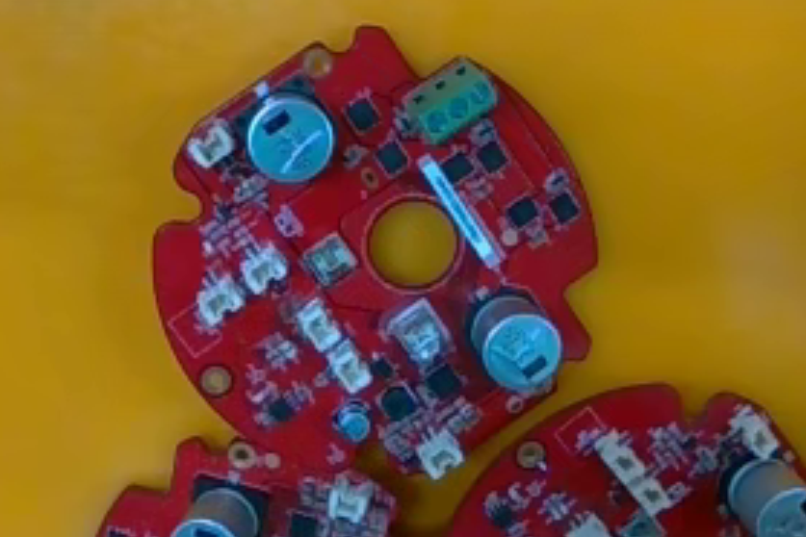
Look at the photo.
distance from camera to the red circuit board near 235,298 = 0.233 m.
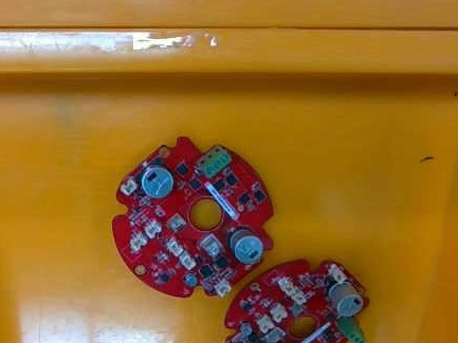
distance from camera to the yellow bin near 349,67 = 0.159 m.
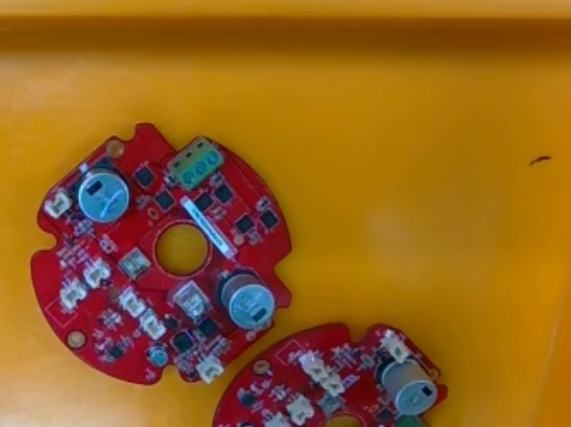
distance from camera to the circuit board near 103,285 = 0.237 m.
